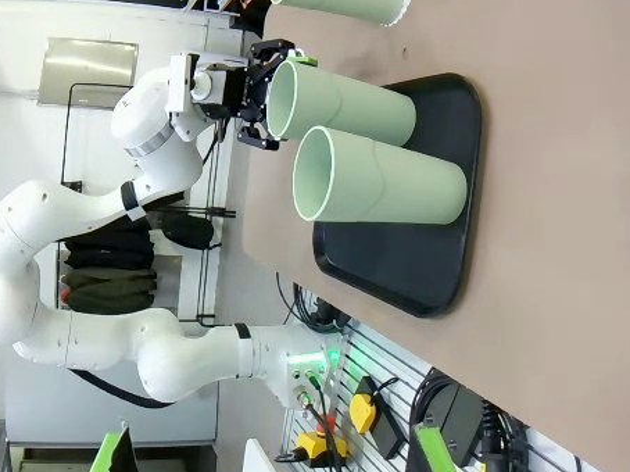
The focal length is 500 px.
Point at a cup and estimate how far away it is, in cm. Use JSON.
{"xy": [350, 177], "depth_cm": 41.4}
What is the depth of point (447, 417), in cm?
67.7
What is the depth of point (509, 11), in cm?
38.7
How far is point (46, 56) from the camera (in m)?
3.77
